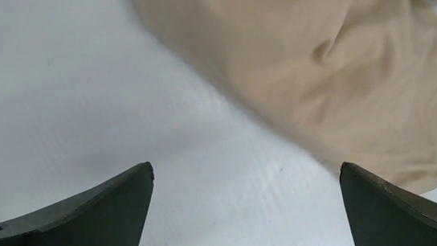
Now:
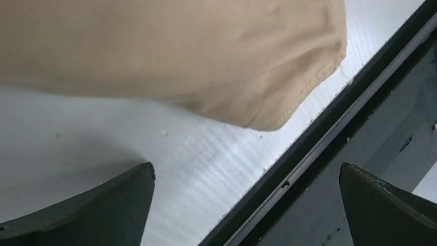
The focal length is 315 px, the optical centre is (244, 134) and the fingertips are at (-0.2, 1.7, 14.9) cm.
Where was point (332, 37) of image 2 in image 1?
[435, 167]
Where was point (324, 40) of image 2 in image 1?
[430, 167]
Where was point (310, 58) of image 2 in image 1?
[419, 175]
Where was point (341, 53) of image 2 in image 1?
out of view
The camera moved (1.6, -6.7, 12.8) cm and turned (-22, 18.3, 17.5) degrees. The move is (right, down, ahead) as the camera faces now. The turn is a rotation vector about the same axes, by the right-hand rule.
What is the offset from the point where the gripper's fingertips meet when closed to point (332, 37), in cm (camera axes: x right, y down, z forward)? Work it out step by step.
In image 1: (435, 167)
Lens distortion: small
Corrected for the turn = (435, 167) rotated by (22, -18.3, -17.5) degrees = (307, 6)
Parallax in y = 6 - 37 = -31 px
Pixels from centre = 6 - 134 = -128 px
Depth = (focal length × move down - pixels from centre × move ahead) / parallax = (315 × (-6.7) - (-128) × 12.8) / (-31) = (-2110.5 - (-1638.4)) / (-31) = -472.1 / (-31) = 15.2 cm
Right of the camera = (x - centre x) × depth / focal length = (332 - 244) × 15.2 / 315 = 4.2 cm
Down from the camera = (y - centre y) × depth / focal length = (37 - 134) × 15.2 / 315 = -4.7 cm
From the fingertips = (right, down, depth) - fingertips = (4.2, -4.7, 15.2) - (-0.2, 1.7, 14.9) = (4.4, -6.4, 0.3) cm
Between the fingers? no
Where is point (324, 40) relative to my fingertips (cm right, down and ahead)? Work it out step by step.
In image 1: (430, 167)
Lens distortion: small
Corrected for the turn = (430, 167) rotated by (22, -18.3, -17.5) degrees = (303, 8)
Parallax in y = 8 - 40 = -32 px
Pixels from centre = 8 - 134 = -126 px
Depth = (focal length × move down - pixels from centre × move ahead) / parallax = (315 × (-6.7) - (-126) × 12.8) / (-32) = (-2110.5 - (-1612.8)) / (-32) = -497.7 / (-32) = 15.6 cm
Right of the camera = (x - centre x) × depth / focal length = (324 - 244) × 15.6 / 315 = 4.0 cm
Down from the camera = (y - centre y) × depth / focal length = (40 - 134) × 15.6 / 315 = -4.7 cm
From the fingertips = (right, down, depth) - fingertips = (4.0, -4.7, 15.6) - (-0.2, 1.7, 14.9) = (4.2, -6.4, 0.7) cm
Between the fingers? no
